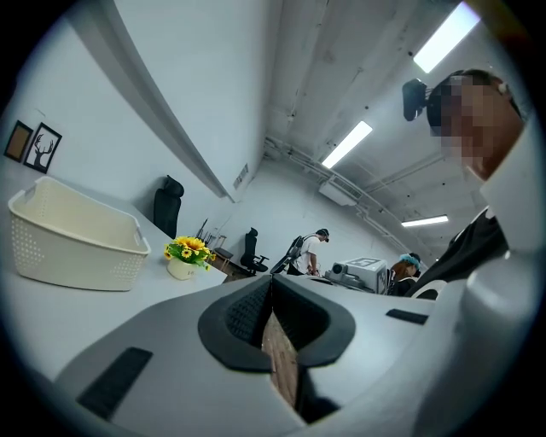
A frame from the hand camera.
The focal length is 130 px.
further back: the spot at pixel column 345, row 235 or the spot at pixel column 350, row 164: the spot at pixel column 345, row 235
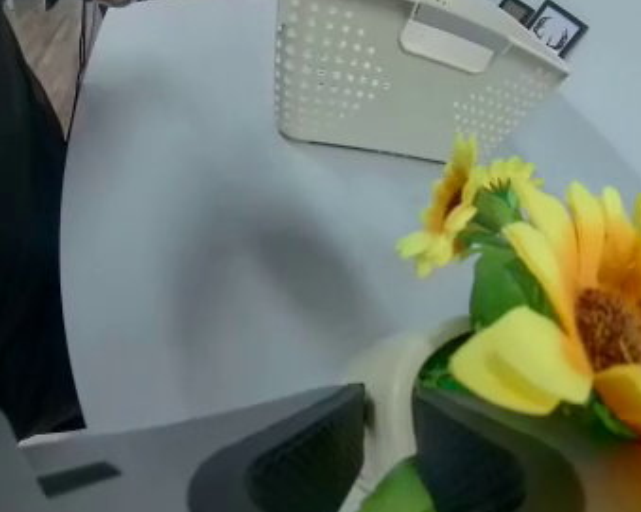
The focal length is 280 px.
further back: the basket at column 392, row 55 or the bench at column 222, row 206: the bench
